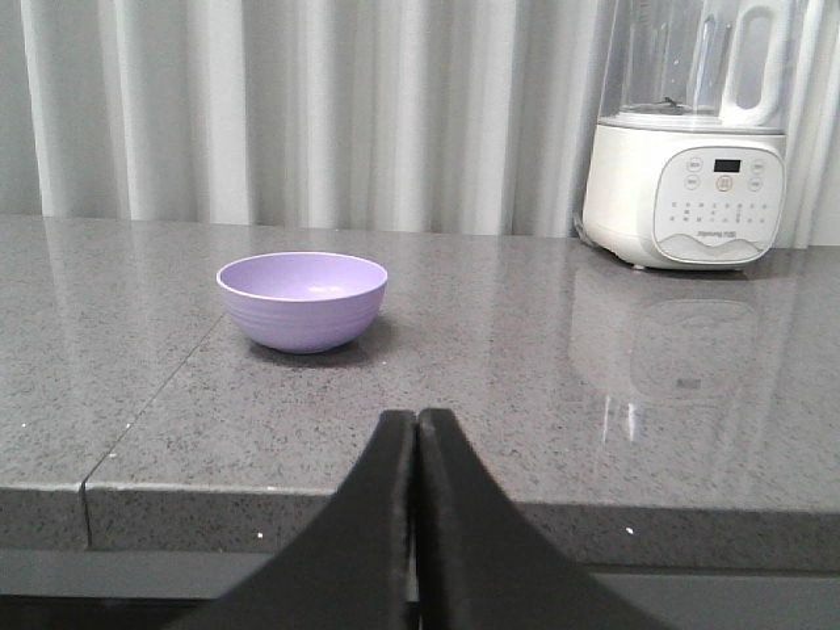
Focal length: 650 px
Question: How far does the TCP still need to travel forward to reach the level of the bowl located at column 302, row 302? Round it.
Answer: The bowl located at column 302, row 302: 33 cm.

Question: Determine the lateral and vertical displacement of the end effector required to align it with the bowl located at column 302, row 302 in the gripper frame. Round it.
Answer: Go 8 cm left and 10 cm down.

